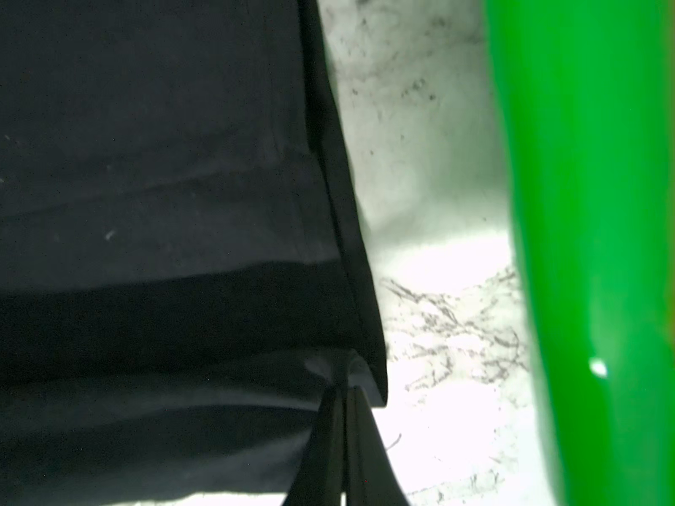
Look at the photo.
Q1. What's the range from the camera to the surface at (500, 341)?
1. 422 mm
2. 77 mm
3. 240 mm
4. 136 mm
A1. 4

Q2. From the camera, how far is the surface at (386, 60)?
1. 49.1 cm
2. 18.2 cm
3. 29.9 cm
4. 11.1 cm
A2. 4

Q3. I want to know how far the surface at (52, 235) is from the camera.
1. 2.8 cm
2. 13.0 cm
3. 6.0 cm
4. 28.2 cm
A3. 2

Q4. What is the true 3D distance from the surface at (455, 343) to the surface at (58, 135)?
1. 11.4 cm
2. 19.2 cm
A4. 2

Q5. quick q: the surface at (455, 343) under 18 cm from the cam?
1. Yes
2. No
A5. 1

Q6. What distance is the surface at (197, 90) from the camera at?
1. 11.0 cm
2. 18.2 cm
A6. 1

